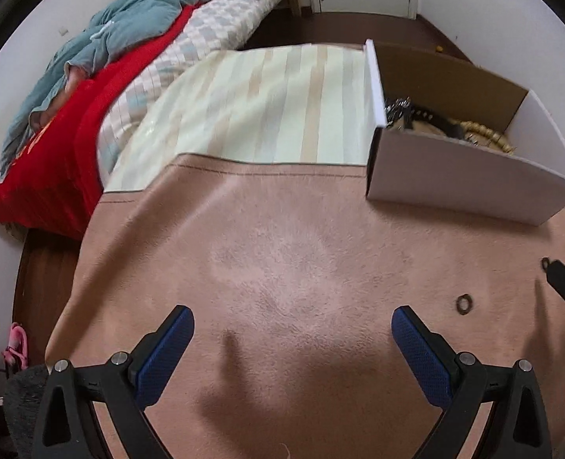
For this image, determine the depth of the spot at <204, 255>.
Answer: 17.0 centimetres.
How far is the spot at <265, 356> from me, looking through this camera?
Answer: 13.6 centimetres.
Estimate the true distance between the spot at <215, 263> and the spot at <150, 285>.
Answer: 6.0 centimetres.
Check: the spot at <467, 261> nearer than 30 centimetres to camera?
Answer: Yes.
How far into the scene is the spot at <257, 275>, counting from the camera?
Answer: 15.8 centimetres.
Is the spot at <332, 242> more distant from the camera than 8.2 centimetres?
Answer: Yes.
